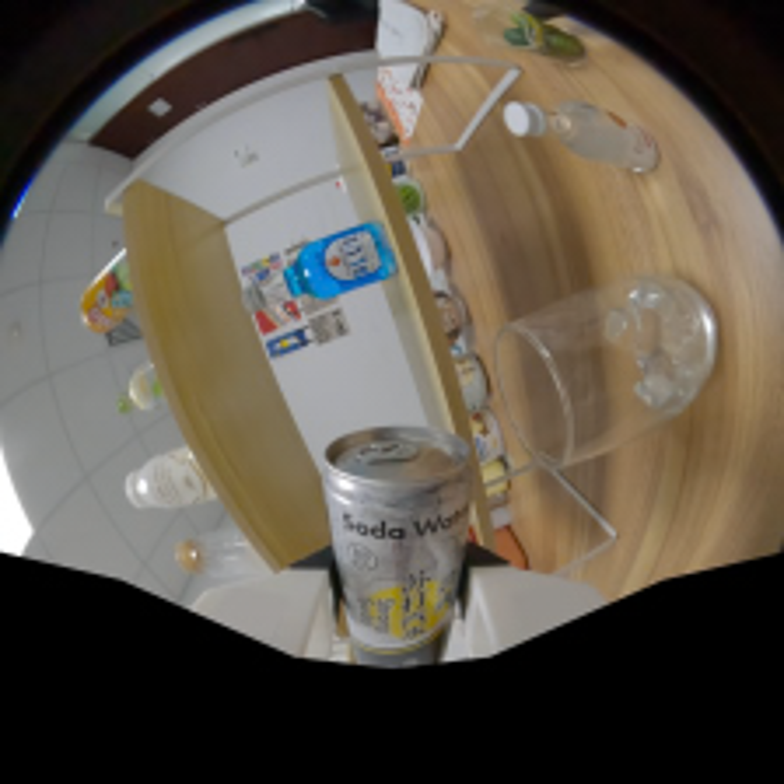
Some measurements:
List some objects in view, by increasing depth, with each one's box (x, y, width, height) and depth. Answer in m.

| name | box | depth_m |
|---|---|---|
| clear glass jar | [494, 276, 224, 193] | 0.082 |
| blue bottle | [284, 224, 112, 74] | 0.161 |
| clear plastic bottle | [119, 360, 45, 53] | 0.175 |
| white bottle | [126, 448, 91, 60] | 0.193 |
| clear plastic bottle | [175, 528, 87, 50] | 0.228 |
| clear acrylic stand | [486, 441, 130, 137] | 0.397 |

